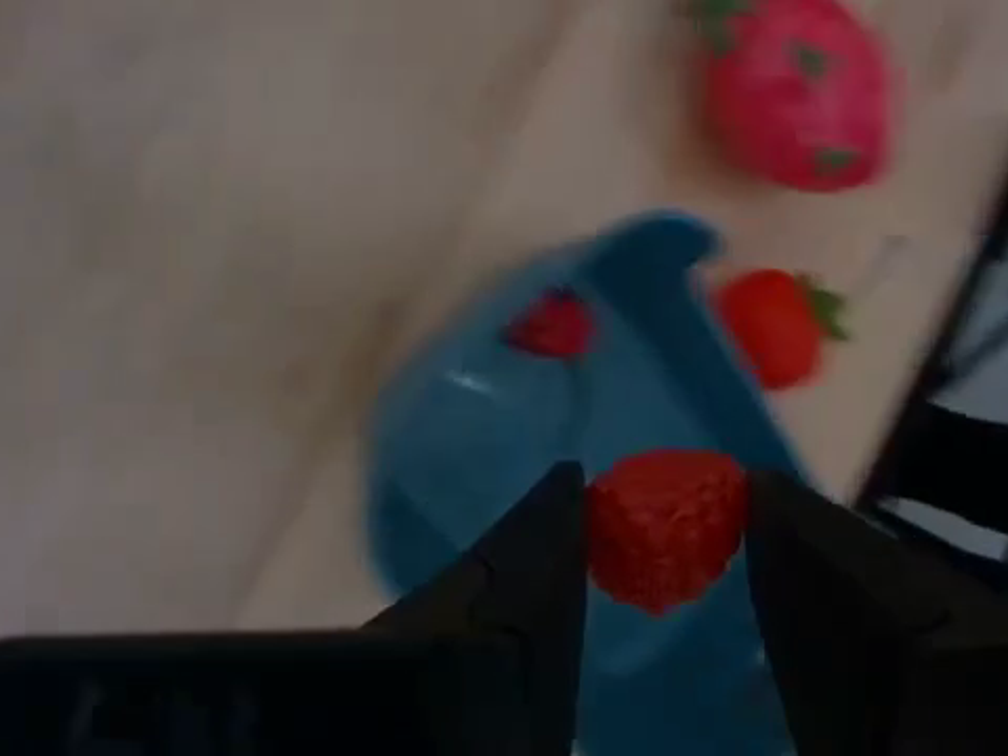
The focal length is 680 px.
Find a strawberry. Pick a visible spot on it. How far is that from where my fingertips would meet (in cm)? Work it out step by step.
Where the fingertips would meet: at (664, 503), depth ≈ 11.0 cm
Strawberry: at (668, 496), depth ≈ 9.7 cm
Forward = object depth - fingertip depth = 9.7 - 11.0 = -1.3 cm
Right of the fingertips ≈ 0.0 cm
Down from the fingertips ≈ -0.3 cm
Distance = √(forward² + right² + down²) = √((-1.3)² + 0.0² + (-0.3)²) = 1.3 cm
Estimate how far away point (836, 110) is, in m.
0.183
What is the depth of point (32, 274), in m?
0.141
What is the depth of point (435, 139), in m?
0.176
